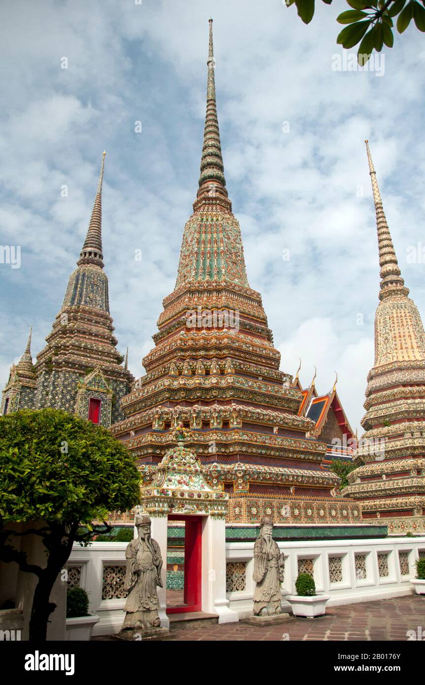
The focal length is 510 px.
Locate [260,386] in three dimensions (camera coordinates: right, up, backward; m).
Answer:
(1.75, -1.60, -18.75)

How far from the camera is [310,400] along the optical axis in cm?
3956

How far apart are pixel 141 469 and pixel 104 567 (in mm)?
7094

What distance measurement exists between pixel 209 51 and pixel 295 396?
931 inches

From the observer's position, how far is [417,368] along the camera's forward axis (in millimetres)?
25969

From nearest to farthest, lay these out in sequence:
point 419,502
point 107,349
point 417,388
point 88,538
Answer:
point 88,538 → point 419,502 → point 417,388 → point 107,349

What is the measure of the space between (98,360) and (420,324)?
743 inches

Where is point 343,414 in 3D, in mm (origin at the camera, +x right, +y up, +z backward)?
(10191, -5634, -39875)

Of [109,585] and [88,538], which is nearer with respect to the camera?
[88,538]

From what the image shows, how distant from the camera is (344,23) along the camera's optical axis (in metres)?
3.00

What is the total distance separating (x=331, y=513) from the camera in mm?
16984

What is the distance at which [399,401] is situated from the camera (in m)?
25.4

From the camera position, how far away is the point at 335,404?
40062 mm

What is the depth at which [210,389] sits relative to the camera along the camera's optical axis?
17.9 meters

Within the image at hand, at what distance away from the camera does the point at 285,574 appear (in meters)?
11.0

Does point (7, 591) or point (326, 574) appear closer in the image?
point (7, 591)

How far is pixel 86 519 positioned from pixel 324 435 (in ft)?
112

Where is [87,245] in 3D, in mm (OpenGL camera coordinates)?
(-9188, 7136, -37656)

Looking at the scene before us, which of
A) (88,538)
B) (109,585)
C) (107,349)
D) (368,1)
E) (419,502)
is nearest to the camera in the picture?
(368,1)

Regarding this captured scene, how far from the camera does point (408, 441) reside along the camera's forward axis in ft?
76.9

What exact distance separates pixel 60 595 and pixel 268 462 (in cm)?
1050

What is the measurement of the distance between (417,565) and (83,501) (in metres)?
11.1

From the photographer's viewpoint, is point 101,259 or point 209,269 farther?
point 101,259
